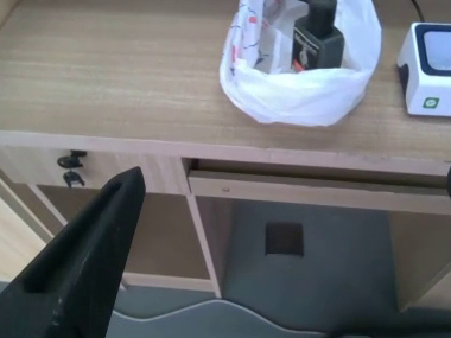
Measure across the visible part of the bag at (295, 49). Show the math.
Physical span ≈ 19.0 cm
Edge pixels: (223, 49), (380, 49)
Span in pixels = 380 − 223 = 157 px
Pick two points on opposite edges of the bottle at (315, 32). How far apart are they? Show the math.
Physical span ≈ 5.4 cm
Edge pixels: (293, 32), (340, 32)
Span in pixels = 340 − 293 = 47 px
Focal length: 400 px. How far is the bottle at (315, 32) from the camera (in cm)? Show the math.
Depth = focal length × physical span ÷ span in pixels = 400 × 5.4 ÷ 47 = 46.0 cm
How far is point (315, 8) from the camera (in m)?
0.422
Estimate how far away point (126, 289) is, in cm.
107.8
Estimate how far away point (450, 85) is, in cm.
46.6
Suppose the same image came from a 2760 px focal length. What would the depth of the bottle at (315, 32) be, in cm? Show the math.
Depth = focal length × physical span ÷ span in pixels = 2760 × 5.4 ÷ 47 = 317.1 cm
